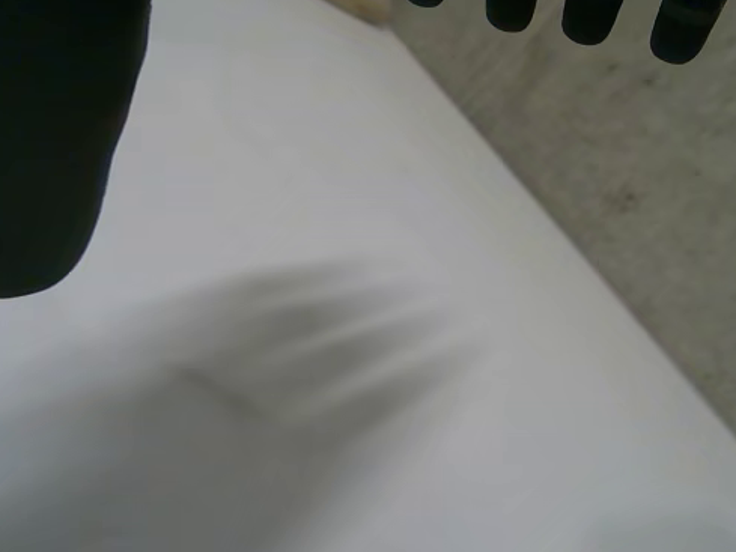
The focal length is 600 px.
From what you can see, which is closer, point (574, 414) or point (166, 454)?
point (166, 454)

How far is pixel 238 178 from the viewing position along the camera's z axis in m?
0.310

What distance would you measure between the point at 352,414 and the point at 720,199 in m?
0.477

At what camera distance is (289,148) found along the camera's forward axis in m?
0.364

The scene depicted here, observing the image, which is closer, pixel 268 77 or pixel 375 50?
pixel 268 77

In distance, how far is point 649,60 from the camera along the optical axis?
56.9cm

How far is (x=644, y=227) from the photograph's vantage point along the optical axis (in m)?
0.594

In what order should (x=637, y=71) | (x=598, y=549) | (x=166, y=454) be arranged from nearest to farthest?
(x=166, y=454) < (x=598, y=549) < (x=637, y=71)

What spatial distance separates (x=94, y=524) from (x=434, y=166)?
0.396 meters

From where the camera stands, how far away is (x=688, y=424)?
0.502 metres

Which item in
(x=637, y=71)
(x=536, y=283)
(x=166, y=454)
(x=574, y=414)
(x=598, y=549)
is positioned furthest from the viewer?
(x=637, y=71)

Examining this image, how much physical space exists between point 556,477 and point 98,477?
0.756ft

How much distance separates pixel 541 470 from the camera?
311 millimetres

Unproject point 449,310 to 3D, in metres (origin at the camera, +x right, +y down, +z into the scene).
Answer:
(0.049, 0.021, 0.358)

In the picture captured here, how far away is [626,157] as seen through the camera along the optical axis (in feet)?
1.953

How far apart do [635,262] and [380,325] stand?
408mm

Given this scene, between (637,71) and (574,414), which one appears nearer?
(574,414)

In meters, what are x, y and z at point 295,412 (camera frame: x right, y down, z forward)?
(-0.028, 0.053, 0.234)

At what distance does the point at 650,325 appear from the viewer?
1.982 ft

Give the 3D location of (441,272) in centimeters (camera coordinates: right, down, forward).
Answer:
(4.8, -0.2, 38.4)

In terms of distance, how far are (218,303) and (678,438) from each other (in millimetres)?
394

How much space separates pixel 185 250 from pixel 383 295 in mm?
112

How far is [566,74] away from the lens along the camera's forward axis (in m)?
0.619
